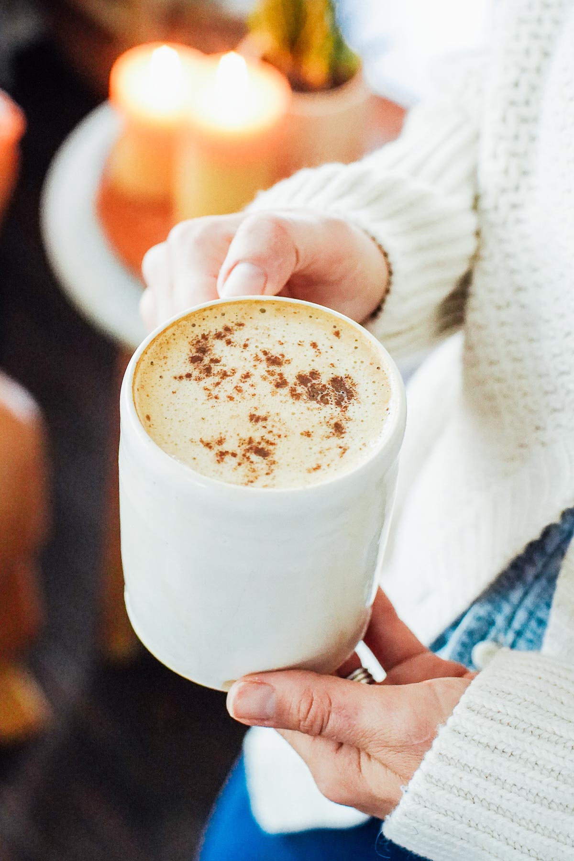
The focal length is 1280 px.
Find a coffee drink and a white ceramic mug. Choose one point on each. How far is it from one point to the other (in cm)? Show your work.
Coffee drink: at (264, 394), depth ≈ 42.4 cm
White ceramic mug: at (250, 552), depth ≈ 39.9 cm
Difference in the image plane ≈ 5.0 cm
Depth difference = 42.4 - 39.9 = 2.5 cm
Straight-line distance = √(difference in the image plane² + depth difference²) = √(5.0² + 2.5²) = 5.6 cm
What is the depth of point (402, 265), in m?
0.54
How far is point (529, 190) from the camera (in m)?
0.54
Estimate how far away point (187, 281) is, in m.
0.49
